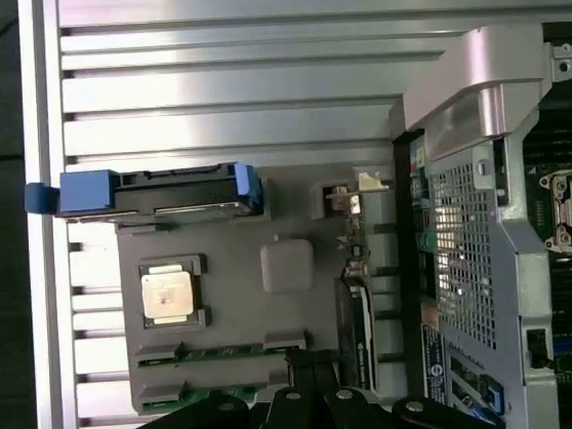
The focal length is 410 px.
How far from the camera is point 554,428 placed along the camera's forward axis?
20.1 cm

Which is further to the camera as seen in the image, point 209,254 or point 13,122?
point 13,122

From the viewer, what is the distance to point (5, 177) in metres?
1.211

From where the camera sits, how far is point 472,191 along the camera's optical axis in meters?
0.247

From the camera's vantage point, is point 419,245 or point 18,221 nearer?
point 419,245

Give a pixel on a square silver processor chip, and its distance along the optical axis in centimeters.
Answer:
(166, 294), 34.8 centimeters

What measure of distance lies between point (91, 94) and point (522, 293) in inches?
14.83

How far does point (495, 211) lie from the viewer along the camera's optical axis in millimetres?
221

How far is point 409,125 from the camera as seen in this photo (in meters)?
0.311

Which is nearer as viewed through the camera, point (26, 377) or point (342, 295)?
point (342, 295)

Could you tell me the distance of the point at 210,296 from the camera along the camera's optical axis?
0.361 meters

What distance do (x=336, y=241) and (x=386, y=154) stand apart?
9.4 cm

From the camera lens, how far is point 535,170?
1.165 feet

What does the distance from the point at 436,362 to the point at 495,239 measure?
0.569ft

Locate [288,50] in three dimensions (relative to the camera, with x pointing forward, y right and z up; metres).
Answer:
(0.377, 0.002, 0.153)

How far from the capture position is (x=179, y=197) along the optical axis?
21.6 cm

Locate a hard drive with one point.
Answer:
[153,192]

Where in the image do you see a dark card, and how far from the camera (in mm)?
(355, 322), 289 mm

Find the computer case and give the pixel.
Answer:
(476, 117)

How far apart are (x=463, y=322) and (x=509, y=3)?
0.309 m

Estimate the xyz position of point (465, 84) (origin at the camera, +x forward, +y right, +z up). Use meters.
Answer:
(0.215, 0.097, 0.070)

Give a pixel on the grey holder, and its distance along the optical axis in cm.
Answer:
[231, 265], 36.2 cm

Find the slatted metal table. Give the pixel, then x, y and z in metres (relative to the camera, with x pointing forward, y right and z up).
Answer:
(220,66), at (0.376, -0.061, 0.138)
